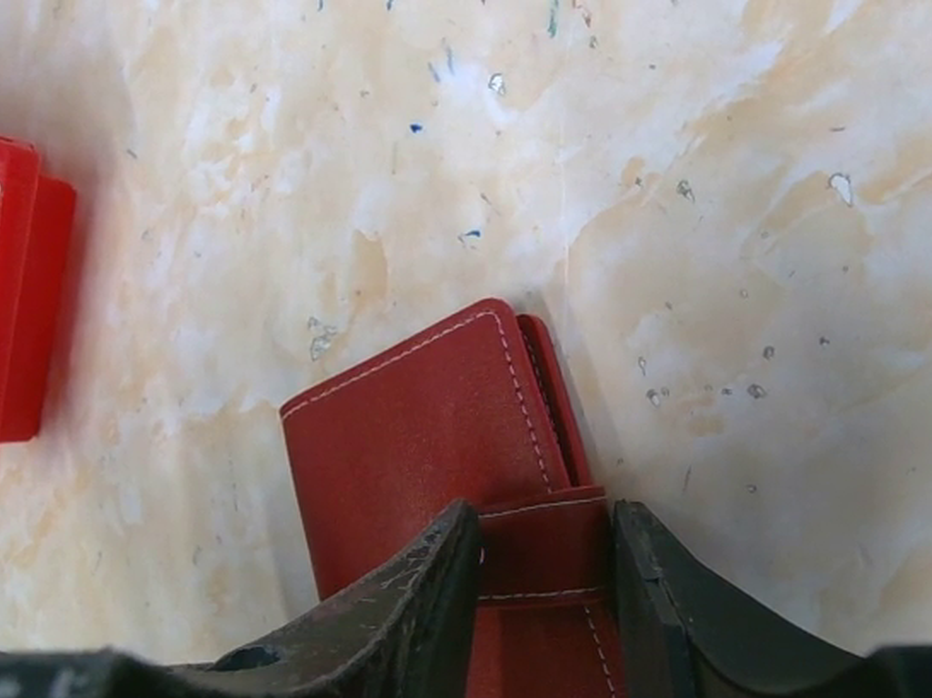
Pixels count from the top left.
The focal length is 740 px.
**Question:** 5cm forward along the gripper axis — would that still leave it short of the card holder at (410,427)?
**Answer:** nope

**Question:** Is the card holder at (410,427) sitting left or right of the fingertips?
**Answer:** left

